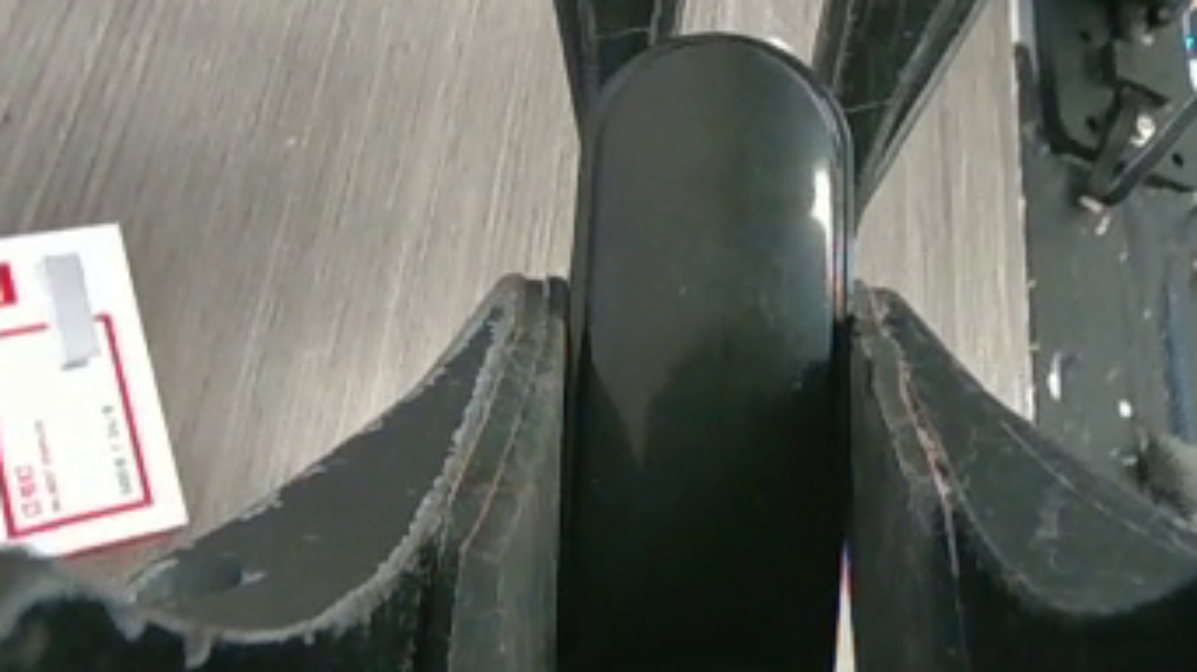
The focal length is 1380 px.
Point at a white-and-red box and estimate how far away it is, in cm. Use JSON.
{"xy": [57, 435], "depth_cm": 27.3}
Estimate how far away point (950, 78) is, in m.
0.476
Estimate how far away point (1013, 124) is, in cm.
48.1
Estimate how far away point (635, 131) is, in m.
0.134
